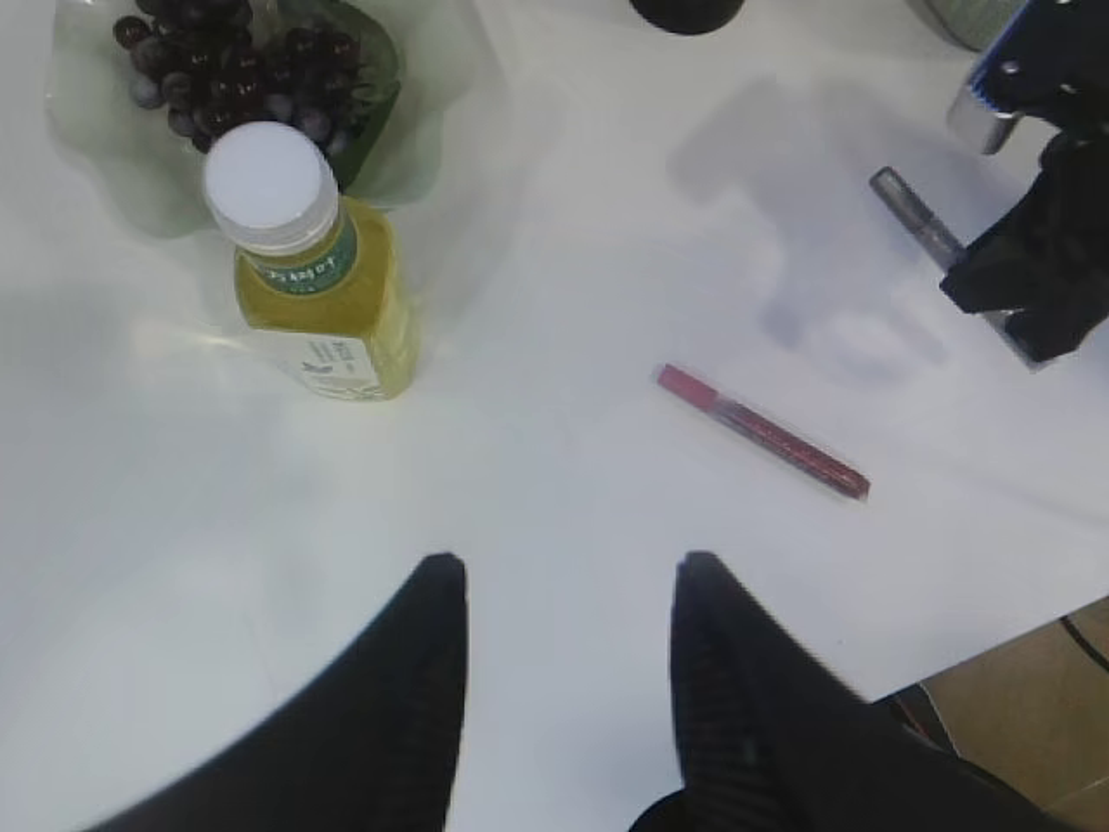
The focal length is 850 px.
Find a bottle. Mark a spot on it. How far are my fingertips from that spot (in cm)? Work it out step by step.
Where the fingertips would meet: pixel (572, 611), depth ≈ 12.0 cm
Bottle: pixel (317, 276), depth ≈ 31.4 cm
Ahead = object depth - fingertip depth = 31.4 - 12.0 = 19.4 cm
Right of the fingertips ≈ -9.0 cm
Down from the fingertips ≈ -7.2 cm
Straight-line distance = √(ahead² + right² + down²) = √(19.4² + (-9.0)² + (-7.2)²) = 22.6 cm
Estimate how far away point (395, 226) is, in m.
0.494
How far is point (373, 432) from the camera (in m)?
0.465
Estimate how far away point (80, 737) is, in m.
0.421
